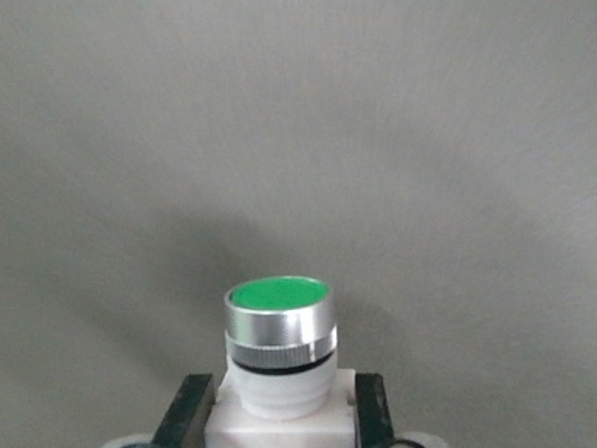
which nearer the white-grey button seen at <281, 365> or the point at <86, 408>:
white-grey button seen at <281, 365>
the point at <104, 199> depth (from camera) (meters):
0.208
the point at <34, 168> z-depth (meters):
0.207
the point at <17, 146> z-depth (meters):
0.206
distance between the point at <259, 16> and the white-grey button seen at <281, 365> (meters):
0.110
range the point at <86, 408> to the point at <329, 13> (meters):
0.166
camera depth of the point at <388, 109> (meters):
0.192
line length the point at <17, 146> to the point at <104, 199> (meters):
0.034
